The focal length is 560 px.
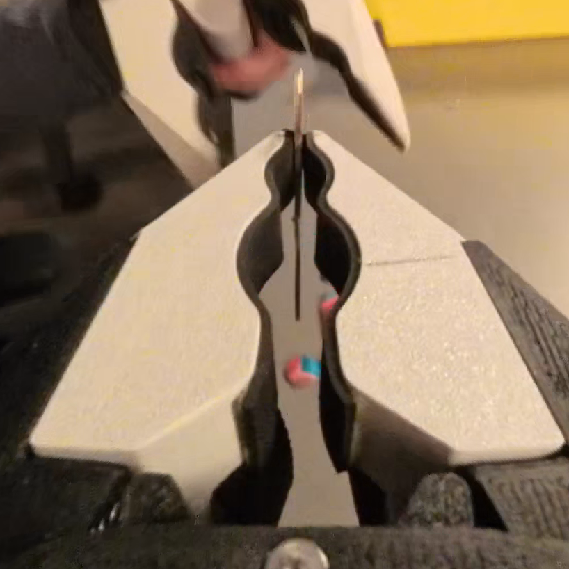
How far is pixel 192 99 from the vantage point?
0.18 m

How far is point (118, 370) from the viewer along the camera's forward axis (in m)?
0.08

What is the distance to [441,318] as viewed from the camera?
83 mm

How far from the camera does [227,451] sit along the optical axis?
77 mm

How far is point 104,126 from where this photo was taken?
1888 mm

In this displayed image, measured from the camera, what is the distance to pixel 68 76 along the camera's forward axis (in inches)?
12.65

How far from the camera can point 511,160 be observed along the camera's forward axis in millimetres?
299
